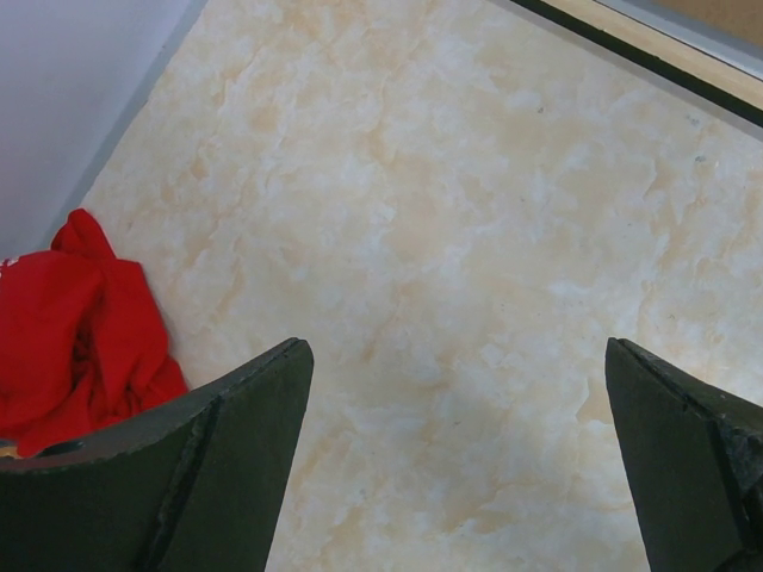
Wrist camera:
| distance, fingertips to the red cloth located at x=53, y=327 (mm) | 391 |
